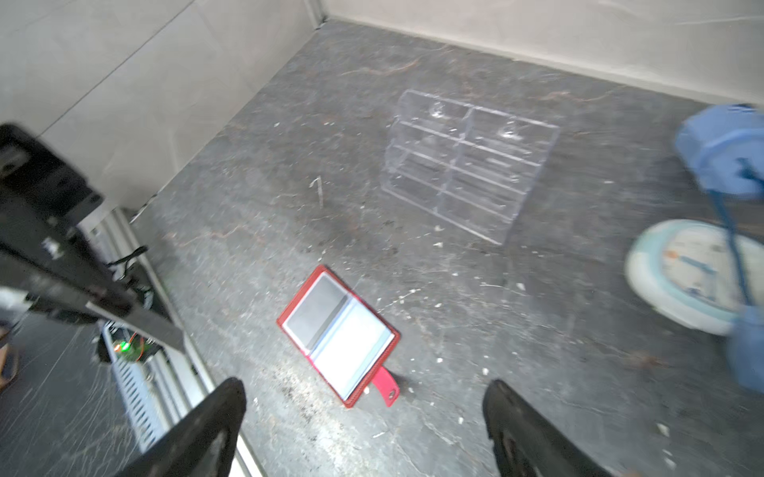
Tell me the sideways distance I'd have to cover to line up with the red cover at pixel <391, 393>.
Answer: 3.1 centimeters right
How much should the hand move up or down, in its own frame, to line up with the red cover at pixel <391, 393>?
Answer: 19.5 centimeters down
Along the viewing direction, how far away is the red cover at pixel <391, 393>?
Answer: approximately 30.1 centimeters
